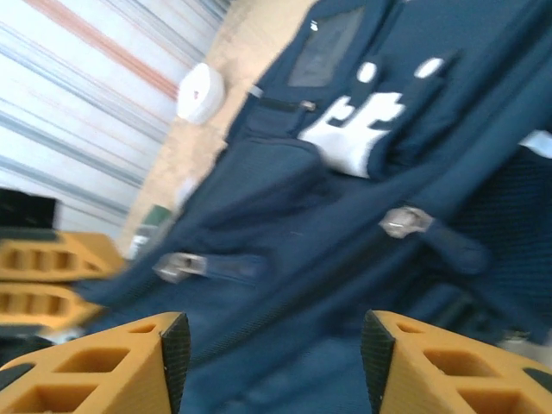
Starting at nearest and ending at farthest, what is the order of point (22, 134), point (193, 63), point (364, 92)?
point (364, 92), point (22, 134), point (193, 63)

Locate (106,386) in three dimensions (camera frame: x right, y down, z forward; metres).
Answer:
(-0.029, 0.031, 0.057)

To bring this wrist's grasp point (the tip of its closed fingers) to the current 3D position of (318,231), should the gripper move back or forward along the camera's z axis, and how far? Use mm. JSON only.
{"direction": "forward", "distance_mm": 60}

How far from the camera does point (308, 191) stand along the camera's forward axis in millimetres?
167

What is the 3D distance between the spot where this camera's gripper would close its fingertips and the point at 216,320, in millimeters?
68

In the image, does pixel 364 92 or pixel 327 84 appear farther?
pixel 327 84

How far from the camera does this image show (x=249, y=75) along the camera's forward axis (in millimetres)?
559

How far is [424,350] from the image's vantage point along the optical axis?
0.229ft

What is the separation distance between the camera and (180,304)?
0.519ft

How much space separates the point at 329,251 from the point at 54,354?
0.108m

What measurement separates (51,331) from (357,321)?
0.503ft

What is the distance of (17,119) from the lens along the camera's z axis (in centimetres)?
61.6

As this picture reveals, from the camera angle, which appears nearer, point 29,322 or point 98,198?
point 29,322

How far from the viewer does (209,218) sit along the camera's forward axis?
0.507ft

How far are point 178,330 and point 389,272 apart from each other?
10.1cm

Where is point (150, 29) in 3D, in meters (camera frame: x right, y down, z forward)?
(-0.265, -0.376, 0.723)

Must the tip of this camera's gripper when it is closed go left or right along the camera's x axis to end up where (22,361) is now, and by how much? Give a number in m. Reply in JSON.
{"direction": "left", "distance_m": 0.049}

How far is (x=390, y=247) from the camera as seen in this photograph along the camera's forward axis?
0.149m

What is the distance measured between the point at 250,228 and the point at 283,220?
17 millimetres

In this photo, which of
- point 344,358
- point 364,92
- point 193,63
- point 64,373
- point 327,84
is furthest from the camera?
point 193,63

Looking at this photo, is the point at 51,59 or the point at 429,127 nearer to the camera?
the point at 429,127

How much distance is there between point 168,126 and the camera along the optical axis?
0.786 m

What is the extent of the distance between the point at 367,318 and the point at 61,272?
0.528 feet

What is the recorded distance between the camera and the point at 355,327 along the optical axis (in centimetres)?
15.8

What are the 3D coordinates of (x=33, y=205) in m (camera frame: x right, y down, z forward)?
(-0.157, 0.000, 0.219)

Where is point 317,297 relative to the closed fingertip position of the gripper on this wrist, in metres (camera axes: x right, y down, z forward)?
(0.019, 0.008, 0.060)
